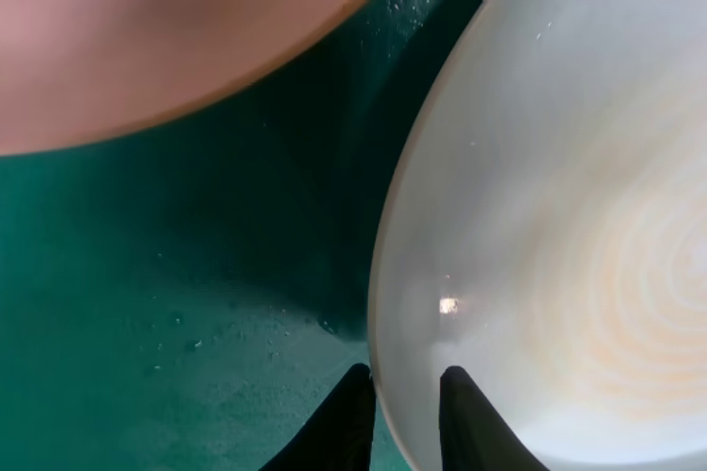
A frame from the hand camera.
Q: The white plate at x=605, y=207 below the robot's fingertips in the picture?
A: no
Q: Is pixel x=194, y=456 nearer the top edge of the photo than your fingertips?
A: no
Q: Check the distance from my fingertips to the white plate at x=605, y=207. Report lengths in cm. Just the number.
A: 6.3
